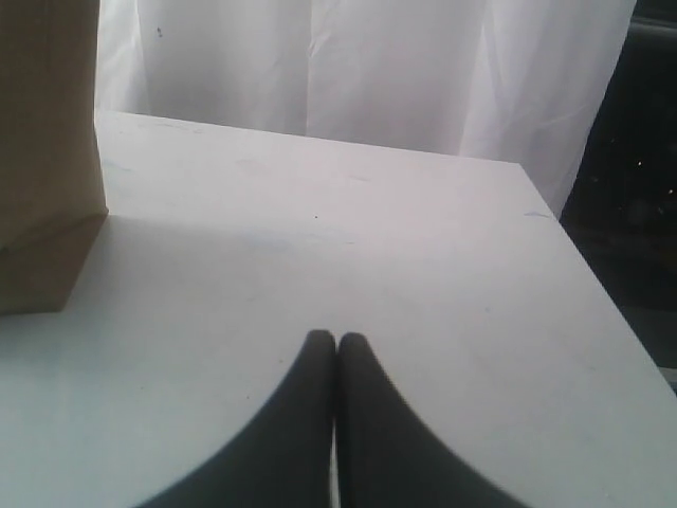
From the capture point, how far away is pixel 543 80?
0.746m

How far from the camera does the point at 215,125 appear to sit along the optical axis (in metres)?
0.737

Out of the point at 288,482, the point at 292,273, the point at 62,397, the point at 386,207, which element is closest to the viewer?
the point at 288,482

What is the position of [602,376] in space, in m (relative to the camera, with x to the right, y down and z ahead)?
(0.192, 0.104, 0.382)

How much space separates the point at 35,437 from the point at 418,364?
0.240m

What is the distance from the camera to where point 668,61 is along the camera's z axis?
1230 mm

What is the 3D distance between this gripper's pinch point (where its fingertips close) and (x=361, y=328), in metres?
0.283

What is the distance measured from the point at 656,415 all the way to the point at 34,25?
0.454 meters

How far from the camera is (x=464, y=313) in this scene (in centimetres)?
42.8

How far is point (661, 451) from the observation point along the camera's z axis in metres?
0.328

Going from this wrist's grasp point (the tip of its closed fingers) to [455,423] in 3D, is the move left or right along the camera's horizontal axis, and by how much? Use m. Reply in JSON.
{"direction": "right", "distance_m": 0.075}

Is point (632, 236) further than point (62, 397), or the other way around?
point (632, 236)

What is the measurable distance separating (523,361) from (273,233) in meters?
0.250

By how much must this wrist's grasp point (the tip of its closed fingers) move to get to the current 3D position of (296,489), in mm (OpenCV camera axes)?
(-4, -2, -59)

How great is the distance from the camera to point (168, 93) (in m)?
0.780

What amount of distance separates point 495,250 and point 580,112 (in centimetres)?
37.5

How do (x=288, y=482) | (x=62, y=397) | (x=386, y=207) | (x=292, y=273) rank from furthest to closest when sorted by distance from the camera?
(x=386, y=207)
(x=292, y=273)
(x=62, y=397)
(x=288, y=482)

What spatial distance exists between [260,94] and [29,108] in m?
0.490

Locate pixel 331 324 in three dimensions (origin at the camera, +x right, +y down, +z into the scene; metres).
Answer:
(-0.004, 0.070, 0.399)

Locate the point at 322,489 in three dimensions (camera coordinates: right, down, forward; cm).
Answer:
(-0.2, 3.1, 6.3)

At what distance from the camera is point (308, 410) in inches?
3.26

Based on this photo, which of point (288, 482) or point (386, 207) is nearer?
point (288, 482)

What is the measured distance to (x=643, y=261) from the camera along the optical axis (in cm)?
201.4

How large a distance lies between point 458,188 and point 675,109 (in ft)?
4.333

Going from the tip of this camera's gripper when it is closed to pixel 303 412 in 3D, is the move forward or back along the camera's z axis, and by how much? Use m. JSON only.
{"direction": "back", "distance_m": 0.038}

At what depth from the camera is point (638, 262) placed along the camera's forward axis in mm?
2003

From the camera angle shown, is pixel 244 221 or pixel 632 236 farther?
pixel 632 236
